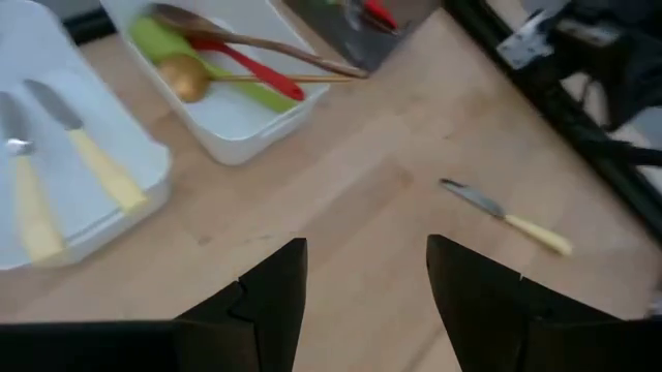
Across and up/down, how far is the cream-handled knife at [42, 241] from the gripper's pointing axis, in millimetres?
198 mm to the left and 49 mm down
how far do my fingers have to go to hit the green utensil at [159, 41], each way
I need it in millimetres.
188 mm to the left, 81 mm up and 271 mm forward
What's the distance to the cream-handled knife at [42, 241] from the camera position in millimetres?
214 mm
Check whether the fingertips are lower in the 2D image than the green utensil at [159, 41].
yes
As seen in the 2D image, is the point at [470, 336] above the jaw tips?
no
